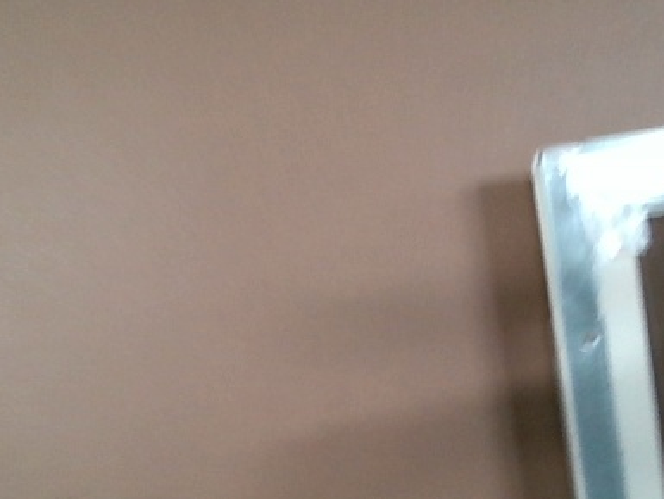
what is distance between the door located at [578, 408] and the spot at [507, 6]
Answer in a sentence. I'd say 19.4 cm.
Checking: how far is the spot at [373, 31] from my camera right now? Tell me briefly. Approximately 31.1 cm.
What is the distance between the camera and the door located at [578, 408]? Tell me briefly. Maybe 31.2 cm.
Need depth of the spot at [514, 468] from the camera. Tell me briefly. Roughly 31.4 cm from the viewpoint.
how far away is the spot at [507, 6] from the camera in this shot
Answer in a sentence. I'd say 31.9 cm.
